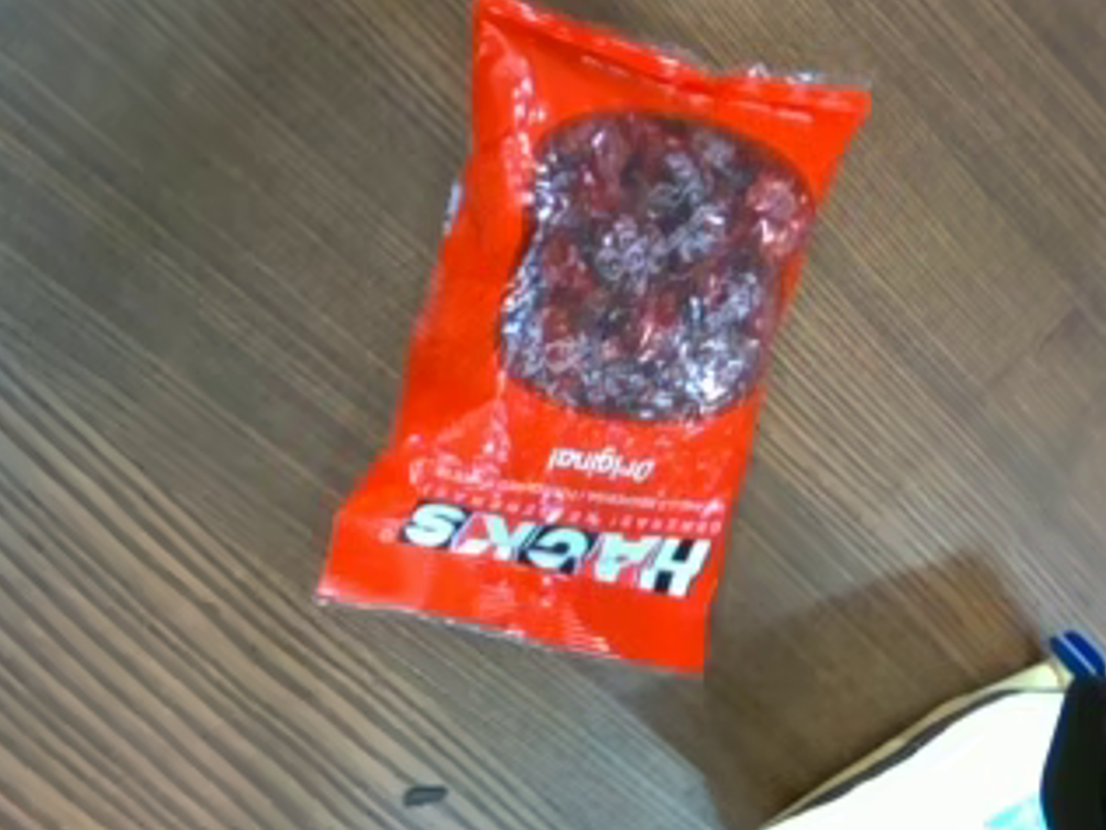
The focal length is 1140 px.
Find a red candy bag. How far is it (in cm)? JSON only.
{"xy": [530, 527], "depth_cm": 29.9}
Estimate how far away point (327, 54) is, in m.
0.290
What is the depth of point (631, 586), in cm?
31.4
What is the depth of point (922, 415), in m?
0.340
